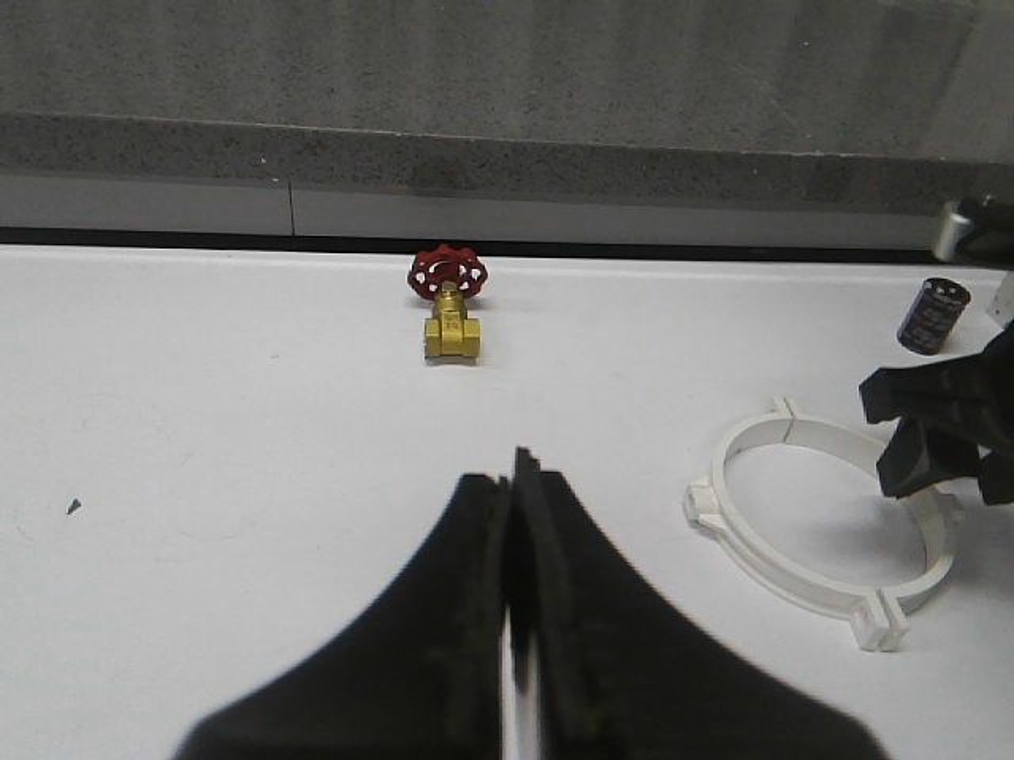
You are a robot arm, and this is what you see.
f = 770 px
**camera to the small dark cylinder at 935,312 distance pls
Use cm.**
53 centimetres

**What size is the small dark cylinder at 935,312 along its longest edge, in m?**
0.05 metres

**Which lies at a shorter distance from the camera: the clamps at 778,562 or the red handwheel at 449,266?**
The clamps

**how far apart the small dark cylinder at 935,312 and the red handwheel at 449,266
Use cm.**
33 centimetres

